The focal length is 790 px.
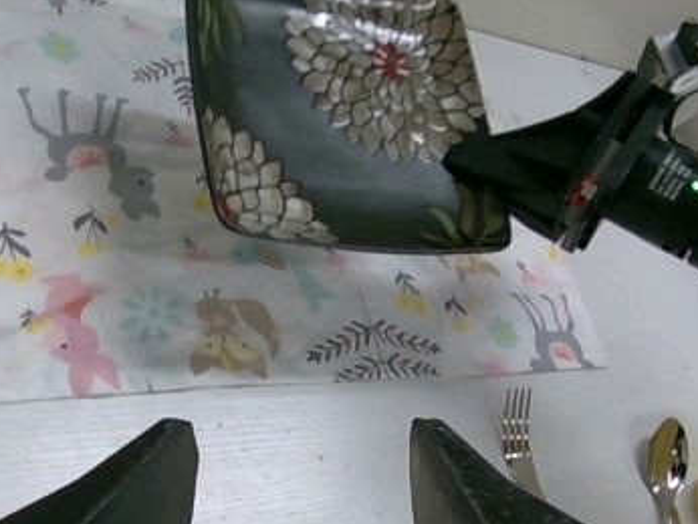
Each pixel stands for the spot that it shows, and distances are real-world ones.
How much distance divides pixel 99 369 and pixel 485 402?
0.888 feet

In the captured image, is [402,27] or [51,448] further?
[402,27]

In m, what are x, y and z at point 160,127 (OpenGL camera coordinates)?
(-0.128, 0.090, -0.542)

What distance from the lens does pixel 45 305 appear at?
1.417 feet

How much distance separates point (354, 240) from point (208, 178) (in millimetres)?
85

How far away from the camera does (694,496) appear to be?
2.004ft

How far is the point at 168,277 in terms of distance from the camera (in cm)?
47.9

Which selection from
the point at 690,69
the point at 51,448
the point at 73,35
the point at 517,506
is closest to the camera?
the point at 517,506

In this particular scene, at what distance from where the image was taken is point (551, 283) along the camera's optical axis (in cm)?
66.9

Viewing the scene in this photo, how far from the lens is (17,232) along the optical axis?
446mm

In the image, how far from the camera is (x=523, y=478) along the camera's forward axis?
1.751 ft

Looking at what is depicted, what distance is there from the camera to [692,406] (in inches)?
26.59

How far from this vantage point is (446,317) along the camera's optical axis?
1.914 feet

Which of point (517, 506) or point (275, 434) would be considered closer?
point (517, 506)

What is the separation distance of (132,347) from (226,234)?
11.0cm

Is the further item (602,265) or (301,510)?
(602,265)

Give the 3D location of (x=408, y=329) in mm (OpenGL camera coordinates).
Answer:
(42, -48, -557)

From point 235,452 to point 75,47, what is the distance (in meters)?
0.300

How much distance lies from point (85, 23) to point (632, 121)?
0.369m

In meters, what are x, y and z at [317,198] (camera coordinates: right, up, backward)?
(-0.017, 0.033, -0.428)

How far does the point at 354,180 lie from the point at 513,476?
9.32 inches

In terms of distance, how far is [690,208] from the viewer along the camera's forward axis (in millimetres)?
450

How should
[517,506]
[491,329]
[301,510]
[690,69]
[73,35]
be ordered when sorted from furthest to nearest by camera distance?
1. [491,329]
2. [73,35]
3. [690,69]
4. [301,510]
5. [517,506]
